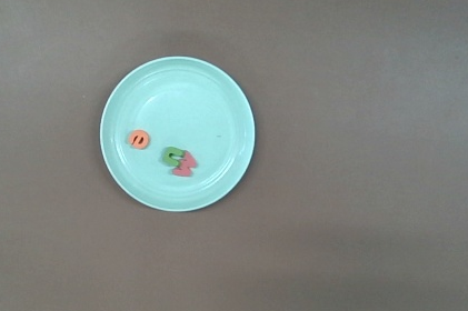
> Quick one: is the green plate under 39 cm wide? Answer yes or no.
Yes.
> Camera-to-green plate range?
56.5 cm.
